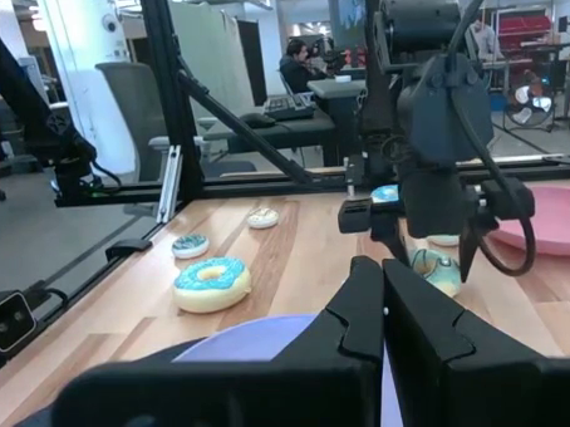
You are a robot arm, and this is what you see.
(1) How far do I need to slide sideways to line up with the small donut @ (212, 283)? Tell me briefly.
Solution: Something like 143 mm left.
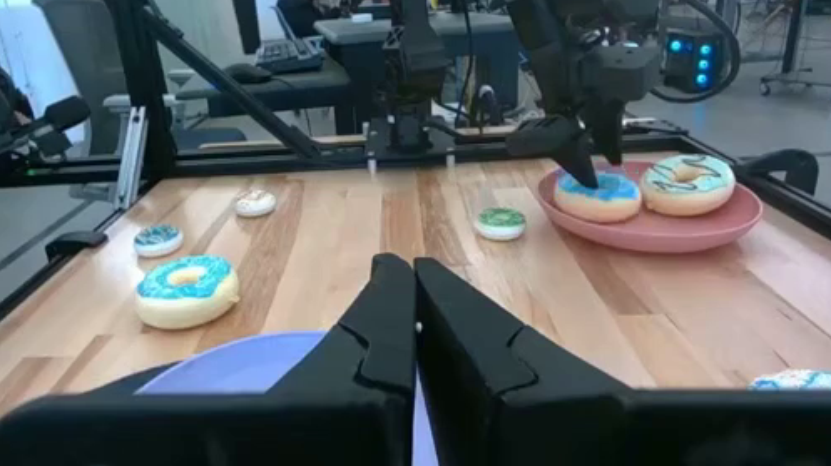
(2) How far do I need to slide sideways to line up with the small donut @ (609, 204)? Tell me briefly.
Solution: Something like 217 mm right.
